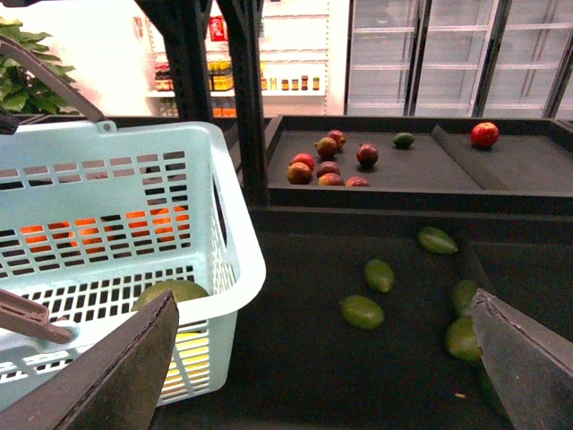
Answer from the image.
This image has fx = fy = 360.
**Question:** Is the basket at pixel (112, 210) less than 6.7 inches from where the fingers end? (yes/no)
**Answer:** No.

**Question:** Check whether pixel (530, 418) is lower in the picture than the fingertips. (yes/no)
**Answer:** Yes.

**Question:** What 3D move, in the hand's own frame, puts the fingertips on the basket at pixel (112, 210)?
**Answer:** Left: 9.0 inches, down: 5.7 inches, forward: 12.4 inches.

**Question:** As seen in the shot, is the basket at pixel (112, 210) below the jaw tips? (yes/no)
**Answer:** No.

